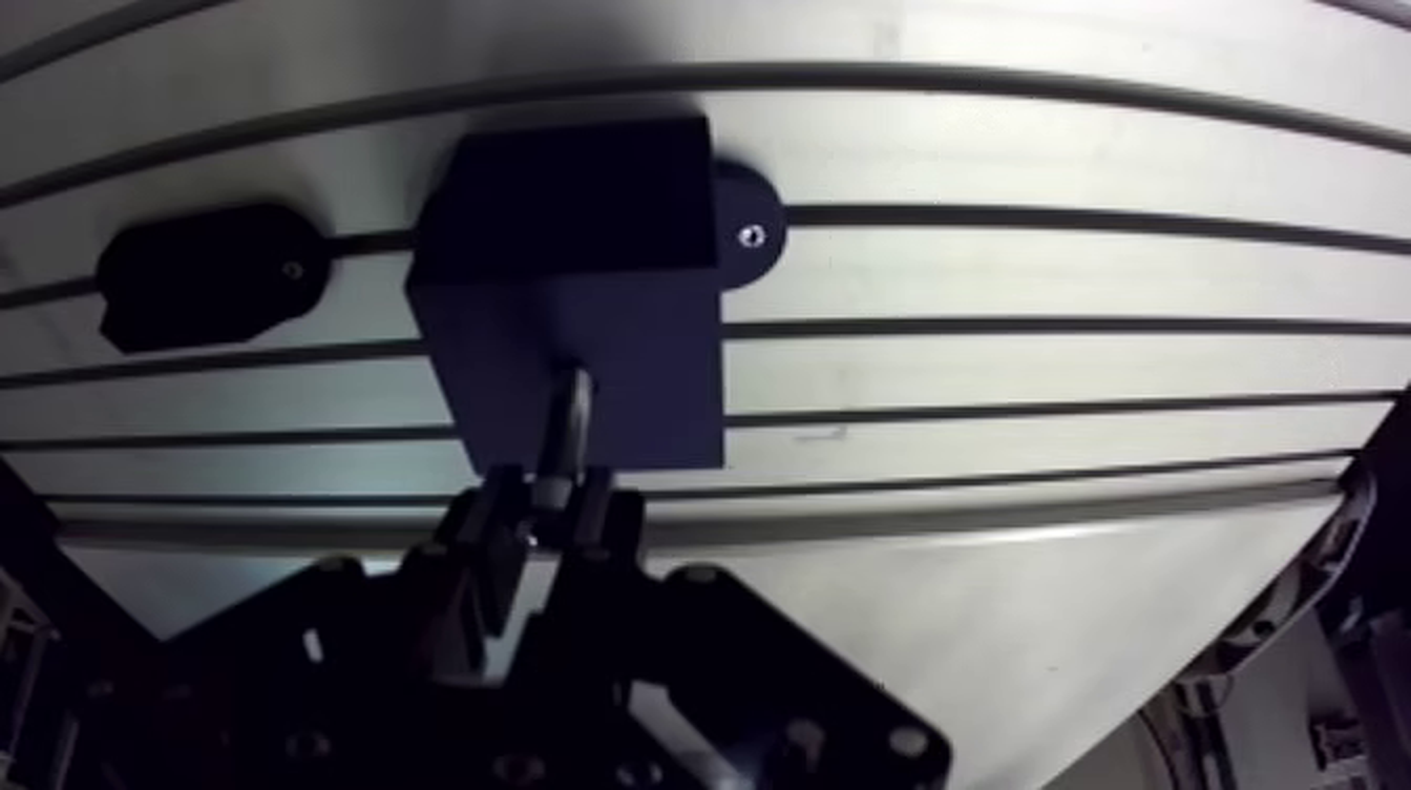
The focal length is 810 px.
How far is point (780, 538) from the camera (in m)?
0.379
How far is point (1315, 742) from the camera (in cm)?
217.0
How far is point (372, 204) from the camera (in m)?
0.240
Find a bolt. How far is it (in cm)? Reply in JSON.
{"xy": [752, 236], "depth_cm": 24.2}
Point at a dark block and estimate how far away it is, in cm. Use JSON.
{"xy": [565, 278], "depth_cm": 17.8}
